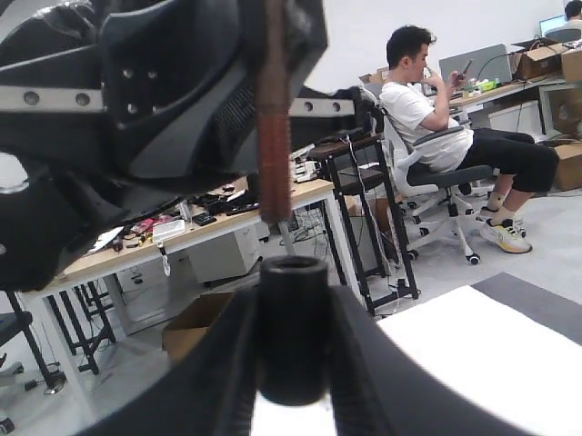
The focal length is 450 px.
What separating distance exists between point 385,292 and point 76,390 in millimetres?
1419

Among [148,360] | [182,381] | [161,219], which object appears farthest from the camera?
[148,360]

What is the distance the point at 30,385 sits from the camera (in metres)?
2.296

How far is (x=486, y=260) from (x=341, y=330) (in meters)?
2.469

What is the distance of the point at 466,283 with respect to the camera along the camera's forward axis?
7.077 ft

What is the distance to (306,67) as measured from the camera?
0.117 meters

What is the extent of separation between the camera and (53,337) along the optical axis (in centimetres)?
163.8

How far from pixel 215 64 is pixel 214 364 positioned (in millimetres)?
84

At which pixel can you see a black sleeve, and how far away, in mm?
[291, 349], 105 mm

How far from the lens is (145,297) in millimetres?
3043

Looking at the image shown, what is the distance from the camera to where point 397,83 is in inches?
93.81

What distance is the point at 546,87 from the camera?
3079mm

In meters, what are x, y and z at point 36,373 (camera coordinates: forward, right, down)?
(2.386, -1.353, 0.940)

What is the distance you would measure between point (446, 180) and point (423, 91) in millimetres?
488

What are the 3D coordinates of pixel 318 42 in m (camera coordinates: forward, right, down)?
(0.114, 0.007, -0.039)

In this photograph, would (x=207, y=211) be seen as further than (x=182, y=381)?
Yes

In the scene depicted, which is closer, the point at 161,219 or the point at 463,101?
the point at 161,219

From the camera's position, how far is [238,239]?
2892 mm
